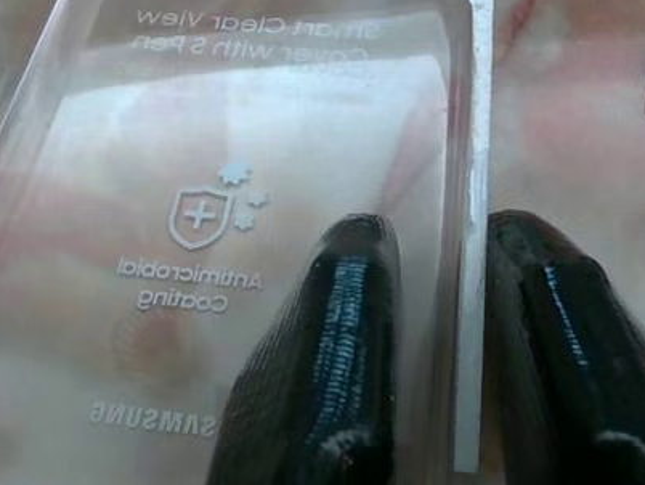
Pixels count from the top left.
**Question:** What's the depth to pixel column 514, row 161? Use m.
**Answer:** 0.109 metres

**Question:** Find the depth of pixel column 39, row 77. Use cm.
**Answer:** 13.8 centimetres

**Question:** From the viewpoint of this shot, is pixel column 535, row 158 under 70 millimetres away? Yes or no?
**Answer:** no

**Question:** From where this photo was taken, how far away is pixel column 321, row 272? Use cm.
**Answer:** 7.7 centimetres

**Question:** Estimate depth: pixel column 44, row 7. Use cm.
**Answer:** 14.4 centimetres

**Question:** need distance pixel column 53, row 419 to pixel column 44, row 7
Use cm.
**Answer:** 8.7 centimetres

